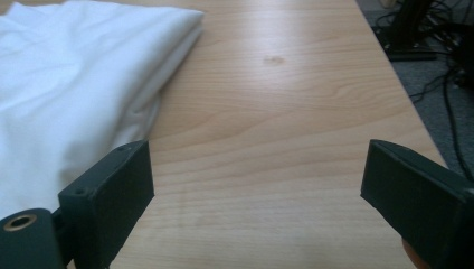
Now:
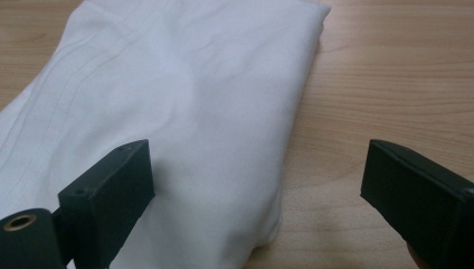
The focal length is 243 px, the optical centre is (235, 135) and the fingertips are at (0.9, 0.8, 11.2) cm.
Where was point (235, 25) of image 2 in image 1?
[119, 27]
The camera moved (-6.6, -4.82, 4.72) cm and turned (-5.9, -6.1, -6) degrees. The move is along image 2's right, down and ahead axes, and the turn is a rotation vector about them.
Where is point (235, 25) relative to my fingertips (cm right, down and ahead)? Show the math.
In image 1: (119, 27)
Lens distortion: small
Without the rotation = (119, 27) rotated by (5.9, 6.1, 6) degrees = (157, -10)
Shift in x = 157 - 235 = -78 px
Pixels from centre = 157 - 235 = -78 px
Depth = (focal length * move right - pixels from centre * move ahead) / shift = (243 * (-6.6) - (-78) * 4.72) / (-78) = (-1603.8 - (-368.16)) / (-78) = -1235.64 / (-78) = 15.8 cm
Right of the camera = (x - centre x) * depth / focal length = (235 - 235) * 15.8 / 243 = 0.0 cm
Down from the camera = (y - centre y) * depth / focal length = (25 - 135) * 15.8 / 243 = -7.2 cm
Offset = (right, down, depth) - fingertips = (0.0, -7.2, 15.8) - (0.9, 0.8, 11.2) = (-0.9, -8.0, 4.6) cm
If I closed now, would that point be between the fingertips? no
